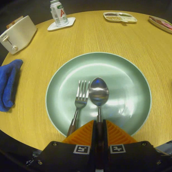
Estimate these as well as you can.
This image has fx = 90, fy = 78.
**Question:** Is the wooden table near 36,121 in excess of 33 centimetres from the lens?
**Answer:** no

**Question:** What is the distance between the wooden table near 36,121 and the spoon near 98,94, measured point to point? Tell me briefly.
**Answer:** Best guess: 16.4 centimetres.

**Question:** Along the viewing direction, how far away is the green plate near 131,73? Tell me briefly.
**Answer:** 16.3 centimetres, roughly.

